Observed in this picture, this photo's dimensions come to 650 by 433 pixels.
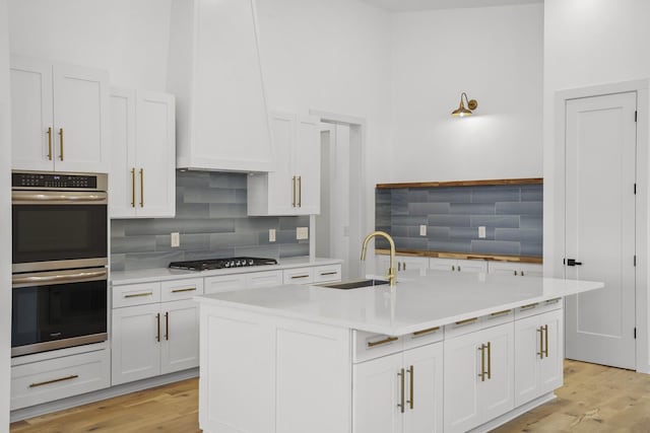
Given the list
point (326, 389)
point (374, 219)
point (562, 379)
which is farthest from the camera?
point (374, 219)

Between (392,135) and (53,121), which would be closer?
(53,121)

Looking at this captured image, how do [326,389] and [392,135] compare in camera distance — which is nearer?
[326,389]

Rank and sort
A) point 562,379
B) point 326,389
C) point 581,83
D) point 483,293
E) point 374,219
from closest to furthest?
1. point 326,389
2. point 483,293
3. point 562,379
4. point 581,83
5. point 374,219

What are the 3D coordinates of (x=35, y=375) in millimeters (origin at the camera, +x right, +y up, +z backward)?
(-1830, -1006, -3924)

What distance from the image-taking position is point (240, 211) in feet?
19.1

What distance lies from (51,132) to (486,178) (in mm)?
4431

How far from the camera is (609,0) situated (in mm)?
5133

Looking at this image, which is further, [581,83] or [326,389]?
[581,83]

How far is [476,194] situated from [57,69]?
13.8 ft

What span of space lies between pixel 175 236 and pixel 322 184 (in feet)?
9.38

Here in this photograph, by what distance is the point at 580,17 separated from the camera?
17.4 feet

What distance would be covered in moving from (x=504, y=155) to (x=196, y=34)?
11.4ft

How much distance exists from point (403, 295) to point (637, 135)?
2.81 meters

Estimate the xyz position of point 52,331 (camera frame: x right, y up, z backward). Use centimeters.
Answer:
(-175, -74, -400)

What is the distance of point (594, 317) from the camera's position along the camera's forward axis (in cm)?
530

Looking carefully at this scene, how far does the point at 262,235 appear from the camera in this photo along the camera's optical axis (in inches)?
238

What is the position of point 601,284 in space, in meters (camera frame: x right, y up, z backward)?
(1.87, -0.46, -4.20)

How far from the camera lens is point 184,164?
4891 mm

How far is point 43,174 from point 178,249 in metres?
1.57

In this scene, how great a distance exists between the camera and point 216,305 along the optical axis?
3.36m

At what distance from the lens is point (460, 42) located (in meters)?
6.91

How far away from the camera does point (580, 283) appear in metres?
4.10
